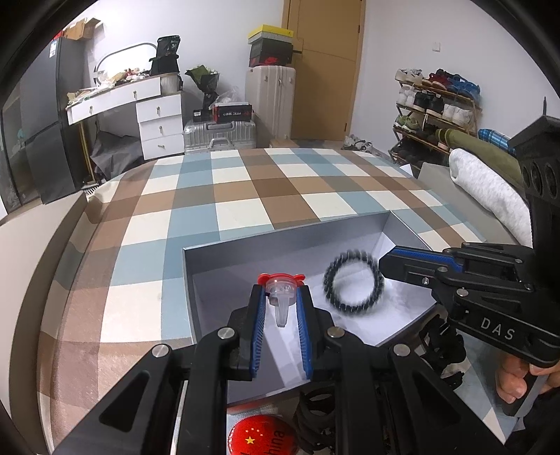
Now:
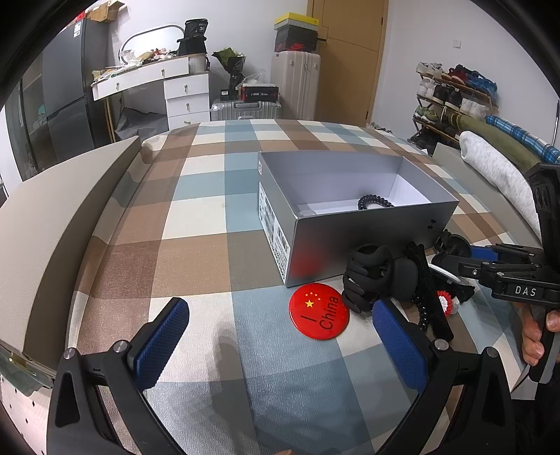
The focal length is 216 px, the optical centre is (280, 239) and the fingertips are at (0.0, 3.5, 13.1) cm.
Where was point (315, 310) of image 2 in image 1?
[257, 447]
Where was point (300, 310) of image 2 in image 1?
[239, 448]
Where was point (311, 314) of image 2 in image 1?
[252, 451]
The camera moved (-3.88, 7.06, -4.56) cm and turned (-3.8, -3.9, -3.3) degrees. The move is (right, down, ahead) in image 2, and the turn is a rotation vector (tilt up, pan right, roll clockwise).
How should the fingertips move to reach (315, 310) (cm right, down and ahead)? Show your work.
Match in image 1: (257, 447)
Lens distortion: too large to triangulate
Depth ≈ 13.8 cm
Right of the camera ≈ 2.4 cm
Down from the camera ≈ 4.8 cm
From the fingertips = (right, down, depth) - fingertips = (2.4, 4.8, 13.8) - (0.0, 3.5, 13.1) = (2.4, 1.3, 0.7) cm
Would closing now pinch that exact spot? maybe
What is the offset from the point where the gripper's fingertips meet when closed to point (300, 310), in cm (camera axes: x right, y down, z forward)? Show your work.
Match in image 1: (239, 448)
Lens distortion: too large to triangulate
Depth ≈ 13.7 cm
Right of the camera ≈ 1.3 cm
Down from the camera ≈ 4.7 cm
From the fingertips = (right, down, depth) - fingertips = (1.3, 4.7, 13.7) - (0.0, 3.5, 13.1) = (1.3, 1.2, 0.6) cm
Would closing now pinch that exact spot? maybe
